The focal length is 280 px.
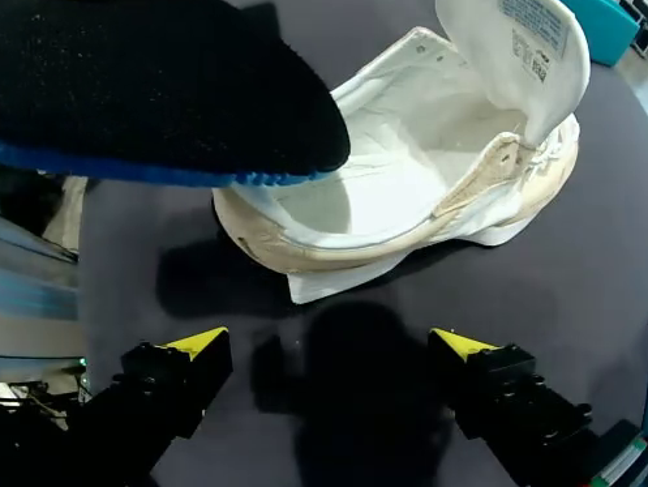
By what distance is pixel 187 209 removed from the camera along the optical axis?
0.717ft

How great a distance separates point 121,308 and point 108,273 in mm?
42

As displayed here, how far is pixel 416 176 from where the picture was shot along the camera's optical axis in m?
0.164

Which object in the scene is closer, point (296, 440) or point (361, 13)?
point (296, 440)

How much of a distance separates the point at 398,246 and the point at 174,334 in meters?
0.190

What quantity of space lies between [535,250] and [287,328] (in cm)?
20.6

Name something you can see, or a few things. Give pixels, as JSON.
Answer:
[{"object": "shoe", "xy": [416, 187]}]

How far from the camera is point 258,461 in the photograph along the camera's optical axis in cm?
16.2

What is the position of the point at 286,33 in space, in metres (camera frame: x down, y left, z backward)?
(-0.261, 0.049, -0.267)

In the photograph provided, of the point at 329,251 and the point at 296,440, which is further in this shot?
the point at 296,440

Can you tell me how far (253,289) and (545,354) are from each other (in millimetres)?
242

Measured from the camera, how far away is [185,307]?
198 millimetres

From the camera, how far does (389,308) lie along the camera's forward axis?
18.2cm

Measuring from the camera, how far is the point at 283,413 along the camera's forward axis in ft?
0.562

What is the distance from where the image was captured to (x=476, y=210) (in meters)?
0.114

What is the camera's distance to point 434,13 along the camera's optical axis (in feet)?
0.851

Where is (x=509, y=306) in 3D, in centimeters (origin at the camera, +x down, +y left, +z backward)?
(4.9, -14.0, -17.0)

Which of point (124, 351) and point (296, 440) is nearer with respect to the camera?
point (296, 440)
